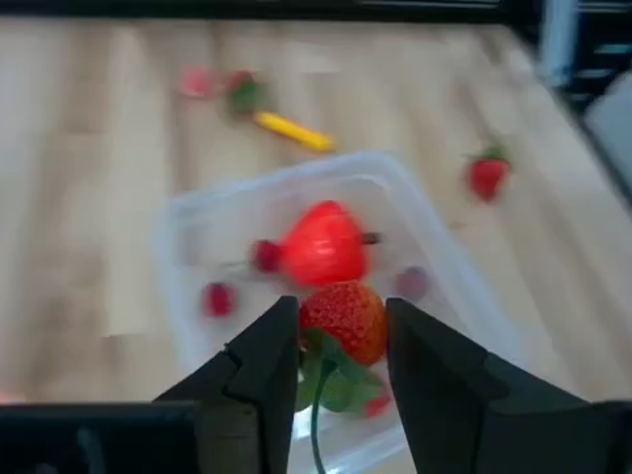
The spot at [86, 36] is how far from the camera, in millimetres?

roughly 389 millimetres

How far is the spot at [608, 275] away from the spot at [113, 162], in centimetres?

roughly 41 centimetres

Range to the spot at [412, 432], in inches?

roughly 3 inches

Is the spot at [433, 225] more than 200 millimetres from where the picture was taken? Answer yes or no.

yes

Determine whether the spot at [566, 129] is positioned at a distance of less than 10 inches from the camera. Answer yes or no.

no

